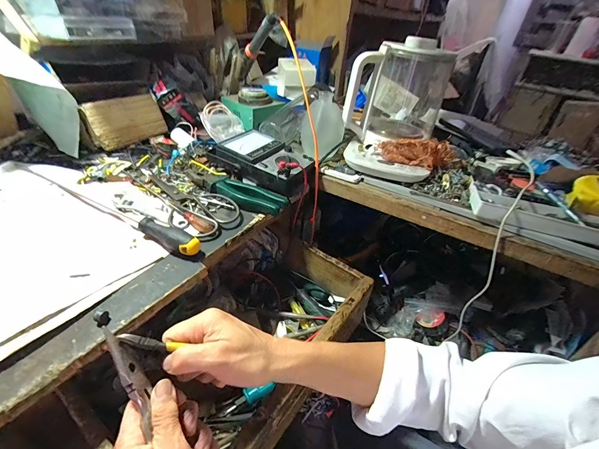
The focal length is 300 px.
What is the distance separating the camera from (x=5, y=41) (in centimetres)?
48.6

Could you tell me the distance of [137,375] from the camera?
10.74 inches

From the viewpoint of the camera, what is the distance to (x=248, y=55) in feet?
1.979

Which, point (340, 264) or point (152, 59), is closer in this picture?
point (340, 264)

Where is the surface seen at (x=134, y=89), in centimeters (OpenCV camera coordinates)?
(-35.4, -29.1, 63.9)

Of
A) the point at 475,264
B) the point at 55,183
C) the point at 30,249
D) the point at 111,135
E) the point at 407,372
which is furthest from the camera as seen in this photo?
the point at 475,264

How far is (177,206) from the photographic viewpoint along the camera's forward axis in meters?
0.474

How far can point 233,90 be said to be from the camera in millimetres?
747

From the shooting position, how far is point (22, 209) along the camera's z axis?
0.436 meters

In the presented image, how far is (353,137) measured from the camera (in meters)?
0.639

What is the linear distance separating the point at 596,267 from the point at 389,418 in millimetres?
372

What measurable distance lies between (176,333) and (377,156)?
466 millimetres

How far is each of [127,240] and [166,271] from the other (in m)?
0.085

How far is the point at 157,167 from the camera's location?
0.566m

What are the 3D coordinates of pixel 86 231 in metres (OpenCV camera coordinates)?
(-0.302, 0.010, 0.421)

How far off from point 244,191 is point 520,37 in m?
2.413

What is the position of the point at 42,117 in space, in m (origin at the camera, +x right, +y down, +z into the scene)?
(-0.478, -0.199, 0.552)

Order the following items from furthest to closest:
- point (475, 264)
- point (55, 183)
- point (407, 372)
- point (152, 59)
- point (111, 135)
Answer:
point (475, 264)
point (152, 59)
point (111, 135)
point (55, 183)
point (407, 372)

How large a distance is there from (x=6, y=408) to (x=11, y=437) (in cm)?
10.8

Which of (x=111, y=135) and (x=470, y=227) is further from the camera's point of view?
(x=111, y=135)

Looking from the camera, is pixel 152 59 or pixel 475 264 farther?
pixel 475 264

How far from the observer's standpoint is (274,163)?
0.550m

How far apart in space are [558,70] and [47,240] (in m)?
2.845
